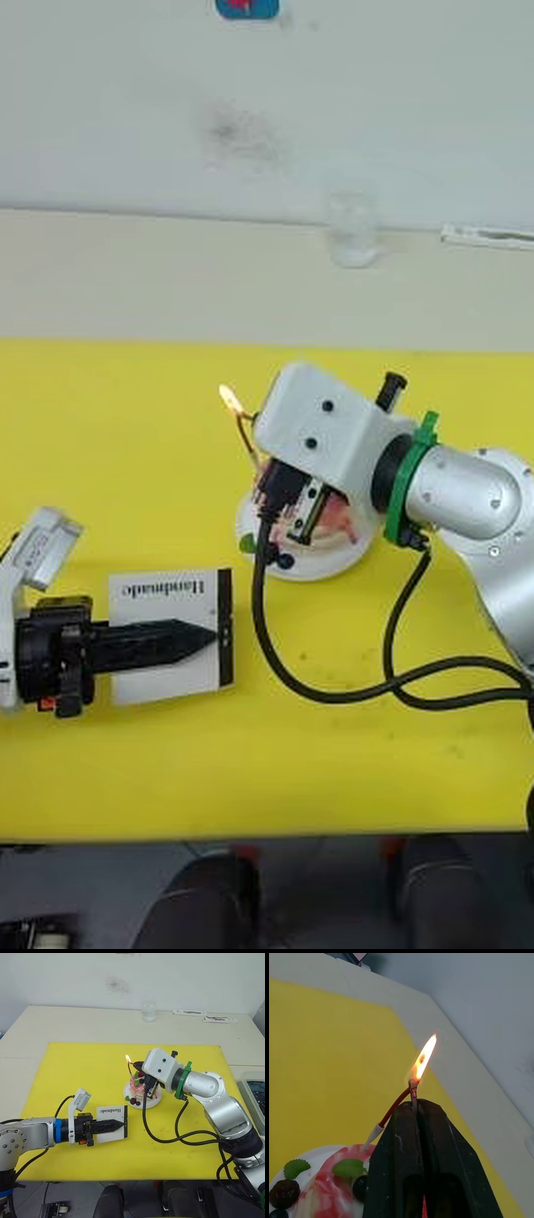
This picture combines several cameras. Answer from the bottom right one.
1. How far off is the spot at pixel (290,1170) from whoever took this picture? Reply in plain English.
The depth of the spot at pixel (290,1170) is 0.171 m.
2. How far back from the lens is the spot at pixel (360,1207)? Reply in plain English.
The distance from the camera to the spot at pixel (360,1207) is 0.124 m.
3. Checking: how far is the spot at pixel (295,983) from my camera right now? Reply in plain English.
Along the camera's viewing axis, the spot at pixel (295,983) is 0.395 m out.
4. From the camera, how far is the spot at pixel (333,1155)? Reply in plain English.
From where the picture was taken, the spot at pixel (333,1155) is about 0.154 m away.
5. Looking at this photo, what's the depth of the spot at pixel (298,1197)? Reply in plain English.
Along the camera's viewing axis, the spot at pixel (298,1197) is 0.155 m out.
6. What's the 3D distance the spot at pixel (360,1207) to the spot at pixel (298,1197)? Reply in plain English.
The segment joining the spot at pixel (360,1207) and the spot at pixel (298,1197) has a length of 0.061 m.
